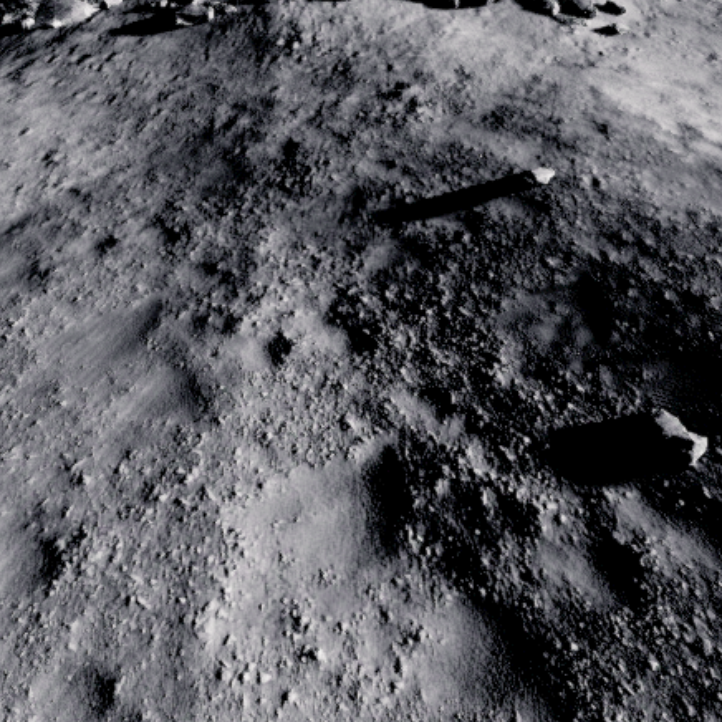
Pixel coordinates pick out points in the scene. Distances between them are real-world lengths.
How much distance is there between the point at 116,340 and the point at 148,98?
330 inches

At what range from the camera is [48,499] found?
4710 millimetres

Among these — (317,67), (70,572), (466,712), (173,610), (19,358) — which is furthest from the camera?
(317,67)

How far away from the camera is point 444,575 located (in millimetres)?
4229

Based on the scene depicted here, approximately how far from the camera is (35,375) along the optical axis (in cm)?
618

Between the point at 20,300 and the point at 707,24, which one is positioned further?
the point at 707,24

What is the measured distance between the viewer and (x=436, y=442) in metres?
5.37

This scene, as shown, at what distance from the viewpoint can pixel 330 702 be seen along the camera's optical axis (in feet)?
11.1

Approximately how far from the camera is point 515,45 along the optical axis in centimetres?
1485

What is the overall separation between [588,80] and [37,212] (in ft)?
39.4

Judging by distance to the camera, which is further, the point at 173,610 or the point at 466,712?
the point at 173,610

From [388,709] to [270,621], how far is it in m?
1.04

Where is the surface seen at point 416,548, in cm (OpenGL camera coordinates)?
(46, -161, -440)

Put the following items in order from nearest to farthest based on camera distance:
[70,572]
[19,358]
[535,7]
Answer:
[70,572] < [19,358] < [535,7]

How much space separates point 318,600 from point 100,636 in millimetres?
1704

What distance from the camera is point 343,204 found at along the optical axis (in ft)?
30.3

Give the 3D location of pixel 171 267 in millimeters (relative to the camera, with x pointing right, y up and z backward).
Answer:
(-2883, 1374, -7974)

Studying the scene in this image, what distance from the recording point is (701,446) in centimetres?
519

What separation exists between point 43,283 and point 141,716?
21.5 feet

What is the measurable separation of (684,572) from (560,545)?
91 centimetres

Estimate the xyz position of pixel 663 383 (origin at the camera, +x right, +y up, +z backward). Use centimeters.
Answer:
(331, -30, -622)

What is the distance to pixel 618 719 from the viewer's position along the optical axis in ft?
11.1

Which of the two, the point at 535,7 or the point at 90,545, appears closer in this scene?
the point at 90,545
